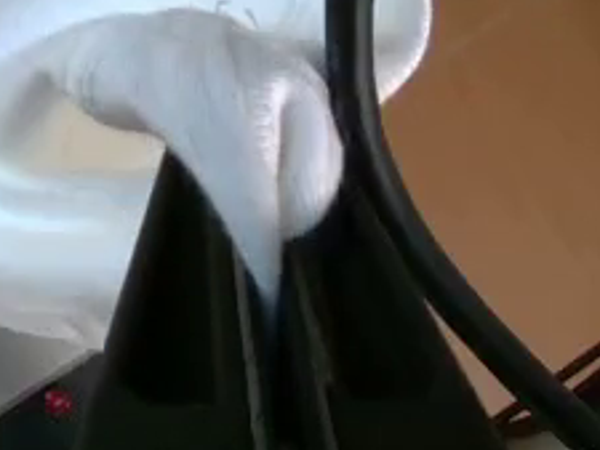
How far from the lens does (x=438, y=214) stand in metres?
1.477

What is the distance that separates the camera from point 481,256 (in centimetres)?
150.7

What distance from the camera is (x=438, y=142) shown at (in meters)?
1.490

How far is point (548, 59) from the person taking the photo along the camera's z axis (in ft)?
5.201

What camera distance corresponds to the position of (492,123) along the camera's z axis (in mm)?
1531

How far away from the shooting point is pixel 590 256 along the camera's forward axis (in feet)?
5.219

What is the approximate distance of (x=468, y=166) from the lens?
1.509 metres

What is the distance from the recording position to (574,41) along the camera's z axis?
160.8 cm
